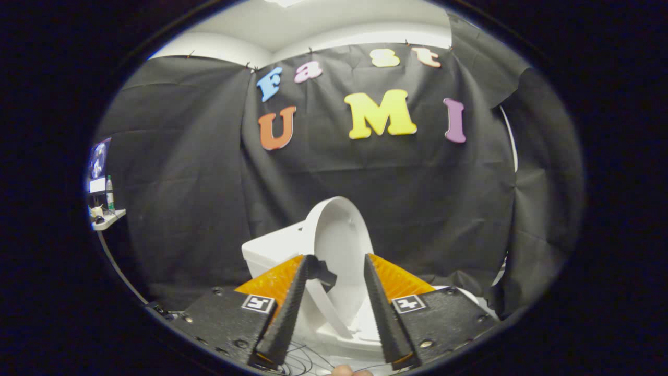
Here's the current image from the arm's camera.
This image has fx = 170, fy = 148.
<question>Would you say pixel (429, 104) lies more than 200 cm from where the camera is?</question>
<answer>No</answer>
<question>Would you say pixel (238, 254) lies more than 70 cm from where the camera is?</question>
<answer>Yes</answer>
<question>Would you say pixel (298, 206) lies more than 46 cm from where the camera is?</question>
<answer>Yes</answer>
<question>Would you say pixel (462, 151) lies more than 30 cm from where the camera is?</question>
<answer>Yes</answer>
